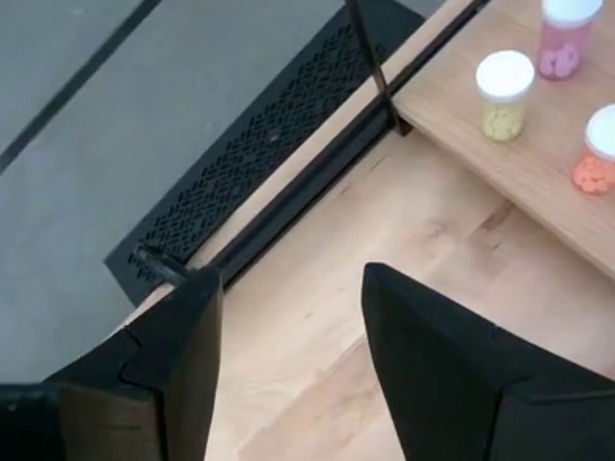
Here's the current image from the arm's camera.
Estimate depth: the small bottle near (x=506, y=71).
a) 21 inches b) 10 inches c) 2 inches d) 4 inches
b
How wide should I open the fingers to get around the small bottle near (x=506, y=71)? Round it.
1 inch
